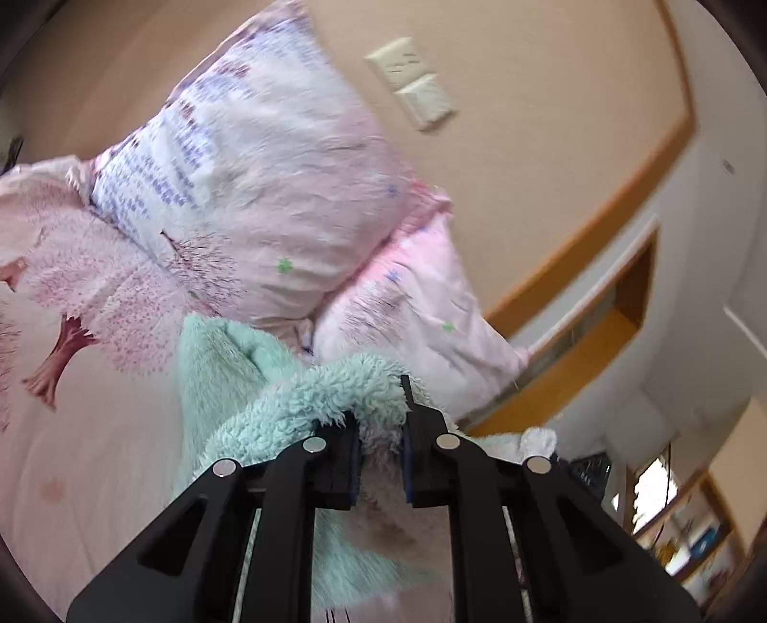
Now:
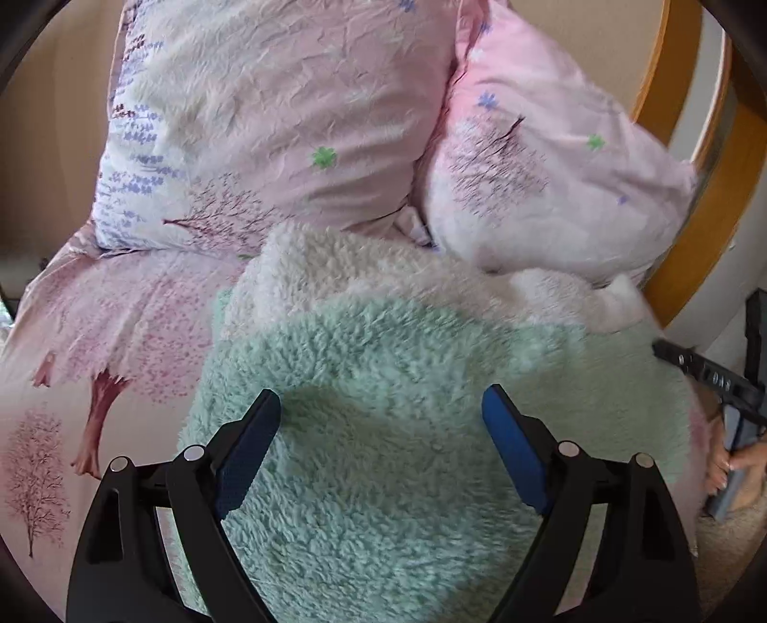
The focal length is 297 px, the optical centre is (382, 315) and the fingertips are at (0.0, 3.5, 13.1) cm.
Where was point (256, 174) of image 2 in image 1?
[242, 249]
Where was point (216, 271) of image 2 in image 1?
[173, 293]
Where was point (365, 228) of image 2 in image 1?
[279, 322]
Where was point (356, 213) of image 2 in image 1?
[281, 310]
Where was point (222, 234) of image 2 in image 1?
[196, 272]
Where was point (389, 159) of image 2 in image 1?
[316, 285]
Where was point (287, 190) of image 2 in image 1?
[253, 273]
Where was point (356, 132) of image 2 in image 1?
[310, 260]
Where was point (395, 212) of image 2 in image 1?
[299, 319]
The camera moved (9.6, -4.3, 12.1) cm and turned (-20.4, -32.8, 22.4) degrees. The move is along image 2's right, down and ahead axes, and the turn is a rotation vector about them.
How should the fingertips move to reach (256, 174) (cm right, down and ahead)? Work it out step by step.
In image 1: (242, 249)
Lens distortion: large, but it has little effect on this depth
Without the rotation = (242, 249) rotated by (20.4, 32.8, -22.4) degrees = (378, 168)
Parallax in x = 378 - 256 = 122 px
Pixels from centre = 378 - 382 = -4 px
Depth = (focal length * move right - pixels from centre * move ahead) / parallax = (297 * 9.6 - (-4) * 12.1) / 122 = (2851.2 - (-48.4)) / 122 = 2899.6 / 122 = 23.8 cm
Right of the camera ≈ -11.8 cm
Down from the camera ≈ -13.3 cm
Offset = (right, down, depth) - fingertips = (-11.8, -13.3, 23.8) - (0.0, 3.5, 13.1) = (-11.8, -16.8, 10.7) cm
Between the fingers? no
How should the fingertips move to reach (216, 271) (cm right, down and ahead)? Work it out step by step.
In image 1: (173, 293)
Lens distortion: too large to triangulate
Depth by eye ≈ 27.4 cm
Right of the camera ≈ -17.3 cm
Down from the camera ≈ -4.7 cm
Offset = (right, down, depth) - fingertips = (-17.3, -4.7, 27.4) - (0.0, 3.5, 13.1) = (-17.3, -8.2, 14.3) cm
Between the fingers? no
